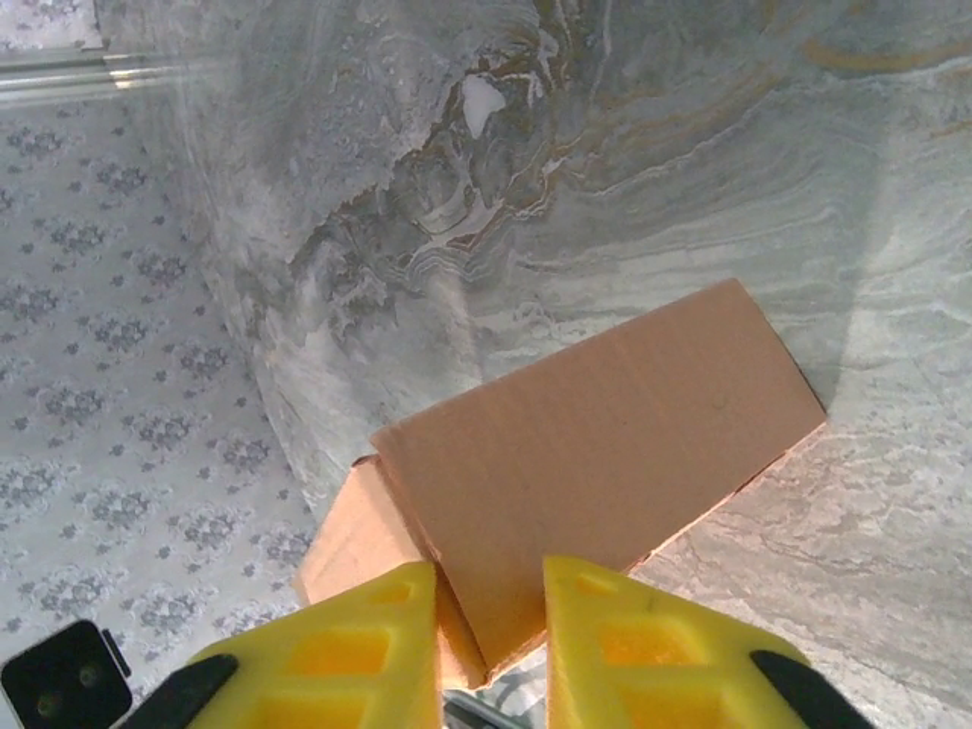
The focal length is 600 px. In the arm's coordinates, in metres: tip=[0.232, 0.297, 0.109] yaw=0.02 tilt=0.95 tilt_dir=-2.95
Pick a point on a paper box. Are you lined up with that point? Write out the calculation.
Paper box: pixel (588, 454)
Going straight down, the gripper lands at: (581, 532)
Offset right in the picture ≈ -0.008 m
Offset up in the picture ≈ 0.007 m
Picture right, in the arm's axes = (cos(yaw), sin(yaw)) = (cos(0.02), sin(0.02)) = (1.000, 0.020)
Picture up, in the arm's axes = (-sin(yaw), cos(yaw)) = (-0.020, 1.000)
Move = offset right × picture right + offset up × picture up = -0.008 × (1.000, 0.020) + 0.007 × (-0.020, 1.000) = (-0.008, 0.007) m
Goal = tip + move = (0.232, 0.297) + (-0.008, 0.007) = (0.224, 0.304) m
Length of the move = √((-0.008)² + 0.007²) = 0.011 m
Lined up (within 0.02 m)? 0.011 < 0.02, so yes
